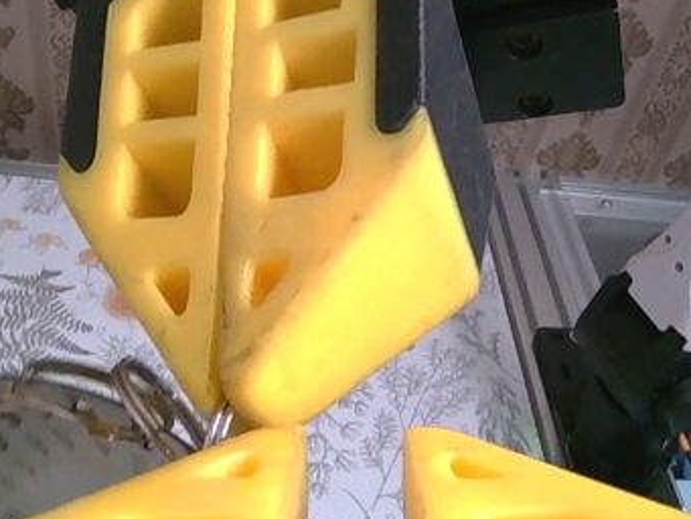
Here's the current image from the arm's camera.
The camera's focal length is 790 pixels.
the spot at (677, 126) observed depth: 78.4 cm
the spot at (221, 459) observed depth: 8.3 cm
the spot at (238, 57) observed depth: 10.0 cm
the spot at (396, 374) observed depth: 60.9 cm
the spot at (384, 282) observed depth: 9.7 cm
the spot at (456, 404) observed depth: 59.8 cm
